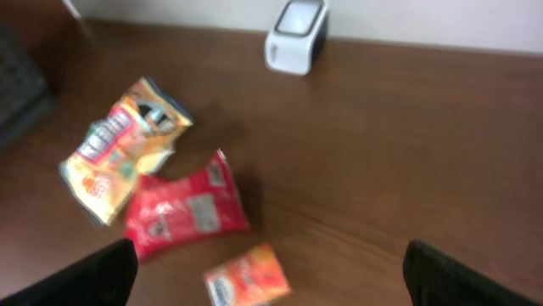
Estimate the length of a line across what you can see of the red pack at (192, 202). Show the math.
True size ~ 14.2 cm
Opposite edges: (127, 225), (236, 188)
Size in pixels = sqrt((236 - 127)**2 + (225 - 188)**2) = 115 px
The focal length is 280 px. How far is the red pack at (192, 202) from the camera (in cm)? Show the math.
Distance = focal length * true size / size in pixels = 280 * 14.2 / 115 = 34.6 cm
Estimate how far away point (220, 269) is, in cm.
28.5
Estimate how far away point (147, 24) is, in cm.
78.2
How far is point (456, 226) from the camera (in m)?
0.30
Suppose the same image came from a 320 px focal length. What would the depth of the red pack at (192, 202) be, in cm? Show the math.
Distance = focal length * true size / size in pixels = 320 * 14.2 / 115 = 39.5 cm
